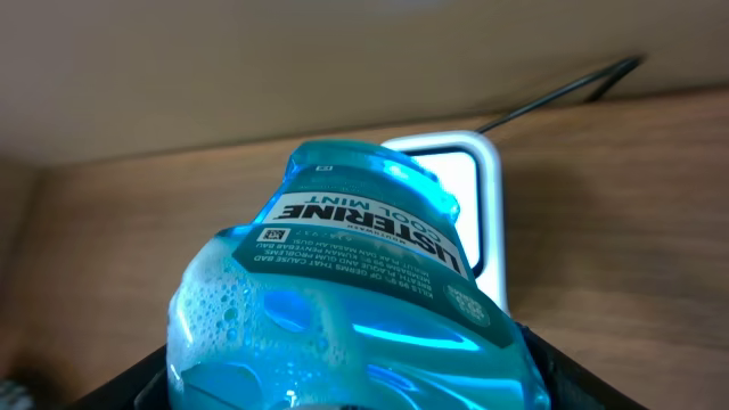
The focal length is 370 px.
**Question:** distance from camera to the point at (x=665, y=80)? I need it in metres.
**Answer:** roughly 0.255 m

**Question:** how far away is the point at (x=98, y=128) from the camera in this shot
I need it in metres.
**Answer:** roughly 0.473 m

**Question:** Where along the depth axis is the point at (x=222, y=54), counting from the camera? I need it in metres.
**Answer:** roughly 0.292 m

